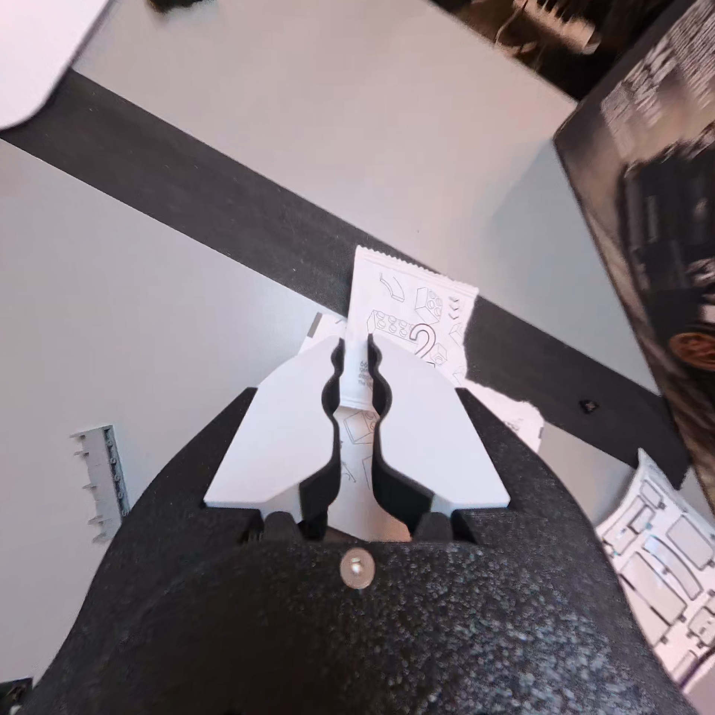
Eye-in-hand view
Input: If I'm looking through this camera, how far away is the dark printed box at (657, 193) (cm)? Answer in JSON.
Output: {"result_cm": 14.3}
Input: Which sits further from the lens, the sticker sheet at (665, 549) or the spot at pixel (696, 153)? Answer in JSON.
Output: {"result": "sticker sheet at (665, 549)"}
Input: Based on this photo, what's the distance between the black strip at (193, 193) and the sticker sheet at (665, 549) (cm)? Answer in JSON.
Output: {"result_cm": 32.4}
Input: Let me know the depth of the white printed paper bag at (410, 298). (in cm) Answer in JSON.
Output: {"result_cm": 16.2}
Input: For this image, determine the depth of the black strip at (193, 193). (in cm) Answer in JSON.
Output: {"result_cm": 15.4}
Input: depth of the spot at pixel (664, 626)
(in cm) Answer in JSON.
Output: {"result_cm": 17.0}
